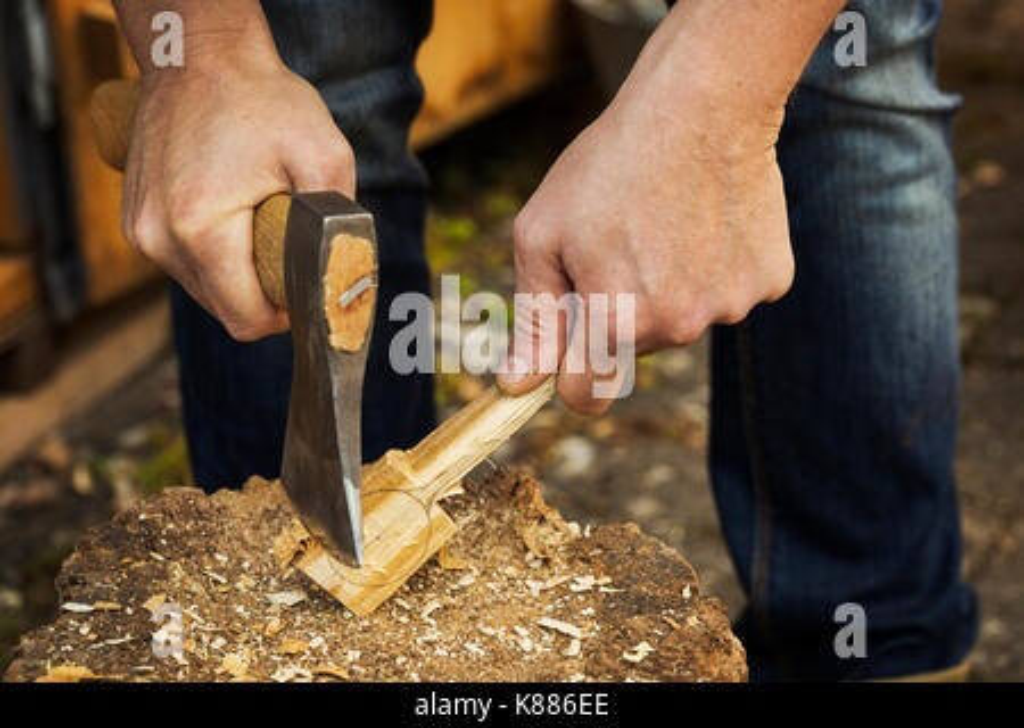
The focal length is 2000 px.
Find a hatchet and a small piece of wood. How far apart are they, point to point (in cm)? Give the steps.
Hatchet: at (324, 328), depth ≈ 82.7 cm
Small piece of wood: at (410, 501), depth ≈ 90.1 cm
Gap across the image ≈ 8.3 cm
Depth gap = 90.1 - 82.7 = 7.4 cm
Straight-line distance = √(gap across the image² + depth gap²) = √(8.3² + 7.4²) = 11.1 cm
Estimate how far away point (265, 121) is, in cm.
91.8
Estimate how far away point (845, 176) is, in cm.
109.4
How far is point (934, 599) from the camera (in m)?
1.19
